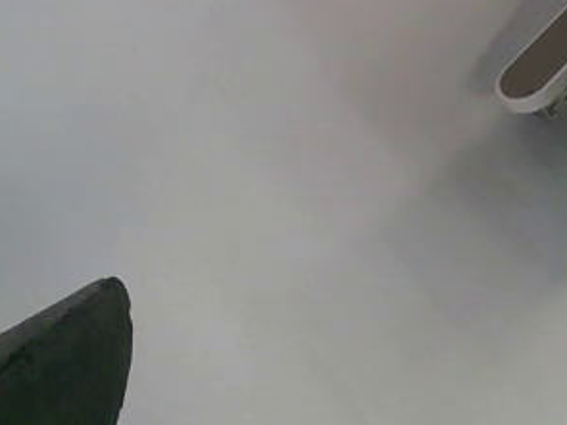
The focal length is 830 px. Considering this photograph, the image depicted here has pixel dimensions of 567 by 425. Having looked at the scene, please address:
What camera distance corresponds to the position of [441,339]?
1.091ft

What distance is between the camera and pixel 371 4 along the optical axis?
0.362m

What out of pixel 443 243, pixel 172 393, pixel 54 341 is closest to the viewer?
pixel 54 341

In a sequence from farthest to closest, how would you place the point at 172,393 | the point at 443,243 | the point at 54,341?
the point at 443,243, the point at 172,393, the point at 54,341

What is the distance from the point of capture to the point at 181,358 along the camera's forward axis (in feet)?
1.059

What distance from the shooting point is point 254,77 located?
1.148ft

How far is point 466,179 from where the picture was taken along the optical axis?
1.142ft

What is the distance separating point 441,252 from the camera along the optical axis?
1.116 feet

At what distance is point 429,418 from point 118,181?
154 mm

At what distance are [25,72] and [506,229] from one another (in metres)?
0.206

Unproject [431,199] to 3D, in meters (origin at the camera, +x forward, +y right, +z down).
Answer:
(0.345, 0.063, -0.006)

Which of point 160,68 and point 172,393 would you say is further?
point 160,68

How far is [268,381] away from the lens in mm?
323

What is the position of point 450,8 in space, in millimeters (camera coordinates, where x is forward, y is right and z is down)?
(365, 75, -91)

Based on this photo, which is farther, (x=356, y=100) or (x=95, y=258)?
(x=356, y=100)

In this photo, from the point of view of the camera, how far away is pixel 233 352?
0.325 metres

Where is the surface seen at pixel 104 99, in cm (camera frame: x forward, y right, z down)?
(34.3, -7.0, -4.6)

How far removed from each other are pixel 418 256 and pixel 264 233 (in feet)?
0.209

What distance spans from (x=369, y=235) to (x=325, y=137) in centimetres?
4.5

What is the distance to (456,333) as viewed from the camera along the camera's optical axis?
334mm

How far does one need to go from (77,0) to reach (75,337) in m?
0.252

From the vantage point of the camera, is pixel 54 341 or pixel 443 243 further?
pixel 443 243

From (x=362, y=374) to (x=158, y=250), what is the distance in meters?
0.093
